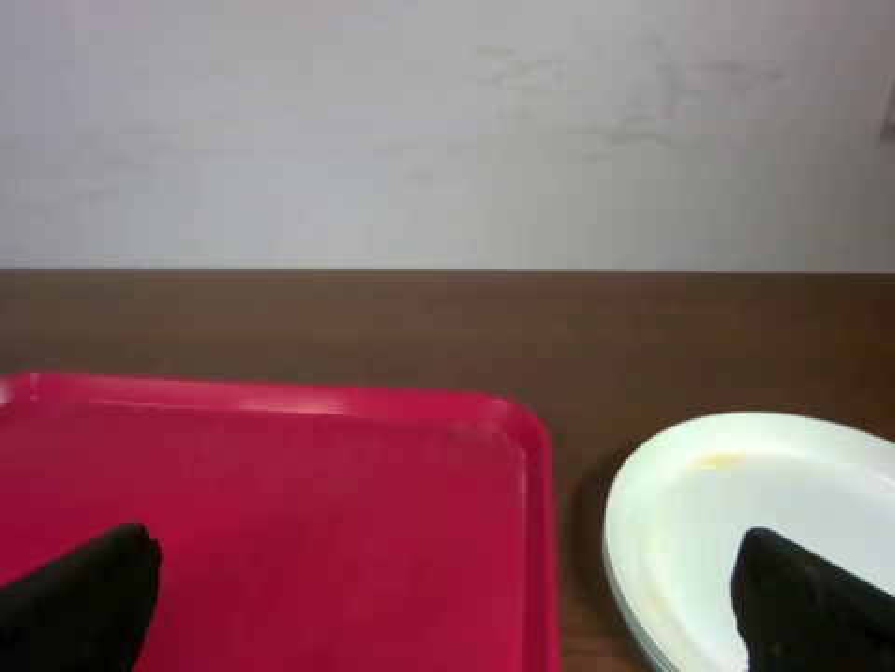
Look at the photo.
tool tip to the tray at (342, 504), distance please 25.5 cm.
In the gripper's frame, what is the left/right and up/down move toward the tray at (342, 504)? Left by 5.7 cm and down by 15.5 cm.
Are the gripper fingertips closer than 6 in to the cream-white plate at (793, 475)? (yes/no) No.
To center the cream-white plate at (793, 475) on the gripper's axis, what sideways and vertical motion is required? Right by 19.2 cm and down by 13.7 cm.
